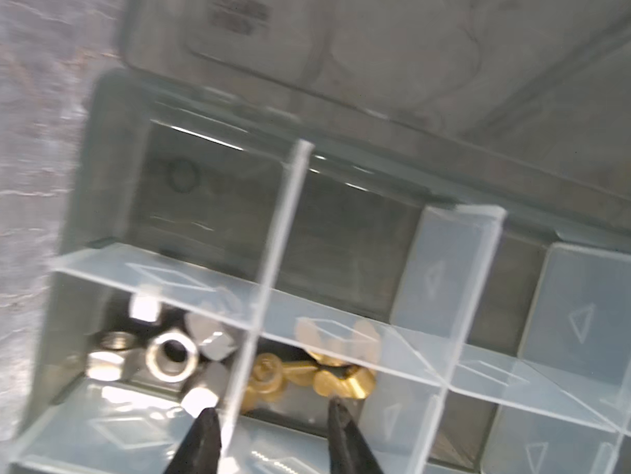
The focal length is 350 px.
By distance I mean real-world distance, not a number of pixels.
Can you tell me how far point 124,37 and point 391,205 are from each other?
0.490 ft

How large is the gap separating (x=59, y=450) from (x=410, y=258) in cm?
17.1

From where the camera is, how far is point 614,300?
0.549 ft

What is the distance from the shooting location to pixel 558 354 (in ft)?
0.611

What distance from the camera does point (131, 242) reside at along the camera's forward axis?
16.1 cm

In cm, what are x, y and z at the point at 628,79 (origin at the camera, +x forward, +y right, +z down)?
(20.4, 15.7, -7.5)

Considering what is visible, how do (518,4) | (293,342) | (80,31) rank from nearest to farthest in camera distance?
1. (293,342)
2. (80,31)
3. (518,4)

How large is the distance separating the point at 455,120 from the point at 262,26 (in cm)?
10.5

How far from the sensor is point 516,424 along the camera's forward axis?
0.650ft

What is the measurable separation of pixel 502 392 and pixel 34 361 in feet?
0.594

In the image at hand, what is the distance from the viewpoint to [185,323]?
16.5 centimetres

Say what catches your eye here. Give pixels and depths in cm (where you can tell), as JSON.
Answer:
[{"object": "silver hex nuts", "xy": [170, 354], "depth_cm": 16.7}, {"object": "clear divider", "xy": [248, 354]}]

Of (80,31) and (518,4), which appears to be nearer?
(80,31)

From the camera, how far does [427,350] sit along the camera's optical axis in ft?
0.507

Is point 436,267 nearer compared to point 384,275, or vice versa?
point 436,267

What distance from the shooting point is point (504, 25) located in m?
0.188

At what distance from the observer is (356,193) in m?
0.180

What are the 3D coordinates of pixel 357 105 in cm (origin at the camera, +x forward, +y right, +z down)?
(17.7, 1.9, -6.1)
